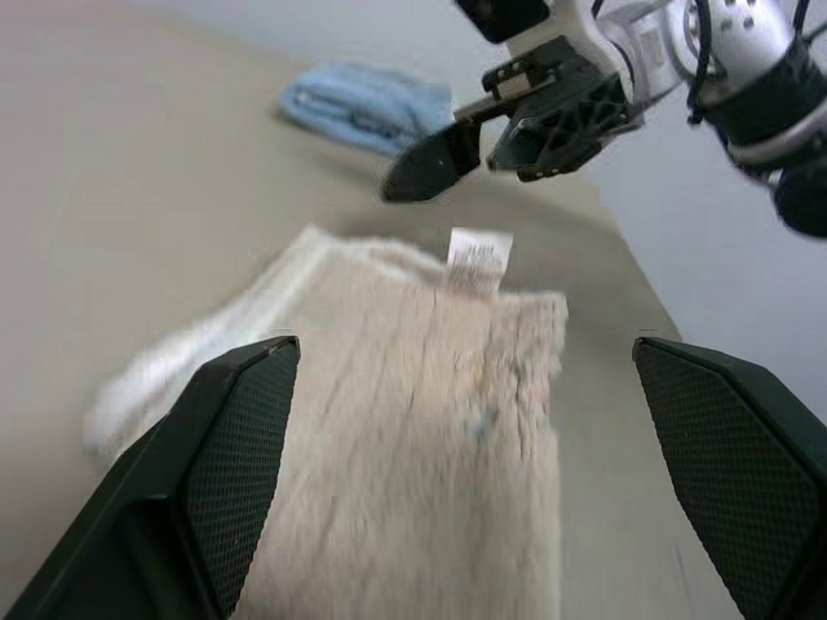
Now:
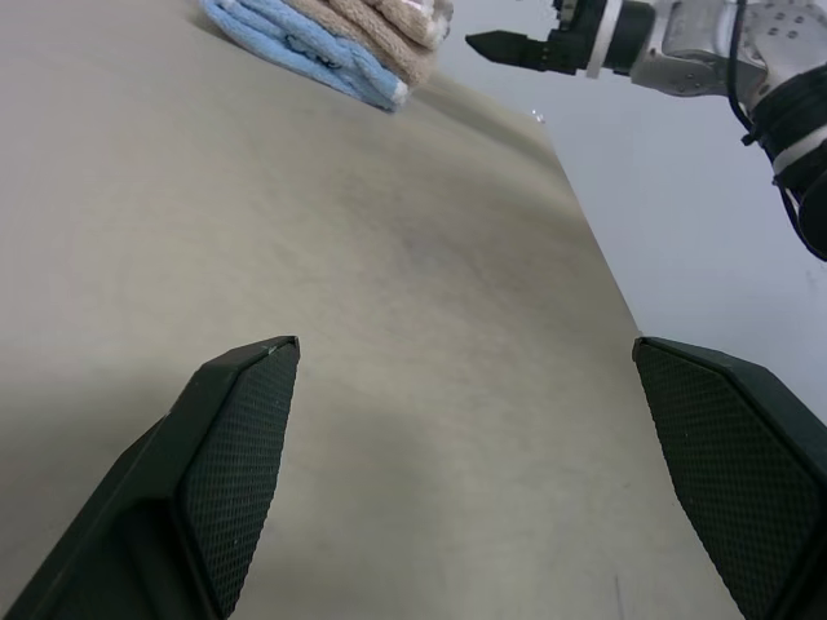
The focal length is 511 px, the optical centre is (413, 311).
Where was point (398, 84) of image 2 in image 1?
hidden
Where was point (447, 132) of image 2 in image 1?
[494, 180]
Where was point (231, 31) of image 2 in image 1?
[306, 120]
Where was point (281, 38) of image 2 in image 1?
[347, 117]
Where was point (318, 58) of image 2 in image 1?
[380, 128]
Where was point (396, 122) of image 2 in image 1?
hidden
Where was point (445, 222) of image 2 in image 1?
hidden
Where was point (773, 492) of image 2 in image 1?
on the gripper
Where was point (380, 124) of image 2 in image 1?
hidden
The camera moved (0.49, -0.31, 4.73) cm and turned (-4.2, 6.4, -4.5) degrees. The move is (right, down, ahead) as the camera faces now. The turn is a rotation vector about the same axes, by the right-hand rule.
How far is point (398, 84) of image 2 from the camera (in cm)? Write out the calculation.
Match in image 1: hidden, so can't triangulate
Depth by eye ~ 37.9 cm
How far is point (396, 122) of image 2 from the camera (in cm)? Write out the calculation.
Match in image 1: hidden, so can't triangulate
Depth by eye ~ 38.9 cm
